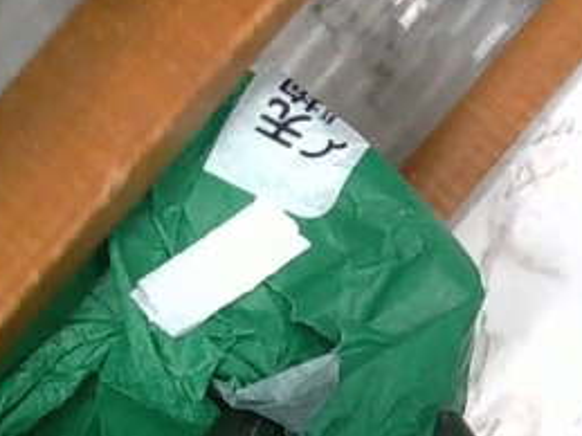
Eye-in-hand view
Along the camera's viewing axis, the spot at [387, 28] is 278mm out.
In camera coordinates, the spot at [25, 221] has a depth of 116mm.
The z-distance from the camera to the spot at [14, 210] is 116mm.
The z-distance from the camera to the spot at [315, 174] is 126mm.
